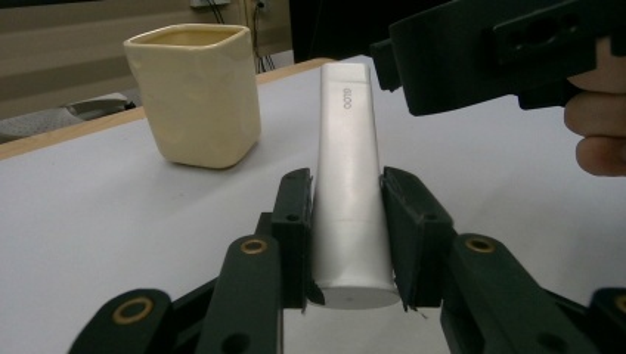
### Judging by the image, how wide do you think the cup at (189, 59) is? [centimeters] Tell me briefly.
The span of the cup at (189, 59) from edge to edge is 9 centimeters.

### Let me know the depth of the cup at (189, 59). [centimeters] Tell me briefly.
Seen from the camera, the cup at (189, 59) lies at a depth of 23 centimeters.

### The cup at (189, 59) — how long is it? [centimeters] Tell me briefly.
Judging from the image, the cup at (189, 59) is about 13 centimeters long.

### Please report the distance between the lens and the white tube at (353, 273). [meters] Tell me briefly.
The white tube at (353, 273) lies at roughly 0.07 meters from the camera.

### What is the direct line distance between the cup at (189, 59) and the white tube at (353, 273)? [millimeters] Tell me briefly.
The cup at (189, 59) and the white tube at (353, 273) are 212 millimeters apart.

